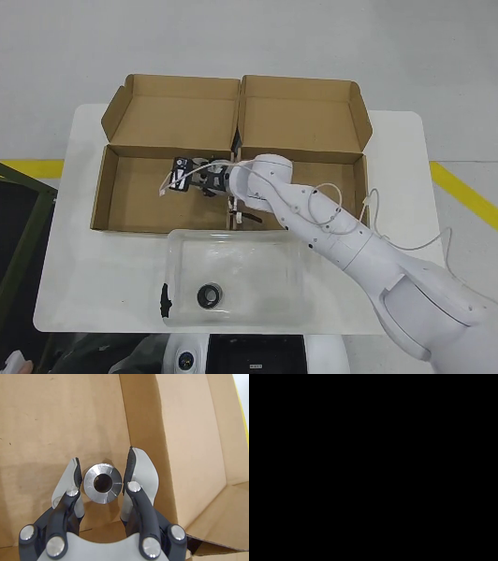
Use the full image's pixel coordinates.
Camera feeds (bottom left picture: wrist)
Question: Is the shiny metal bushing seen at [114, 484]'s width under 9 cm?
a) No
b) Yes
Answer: b

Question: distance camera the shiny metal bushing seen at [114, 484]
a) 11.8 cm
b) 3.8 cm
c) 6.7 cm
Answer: a

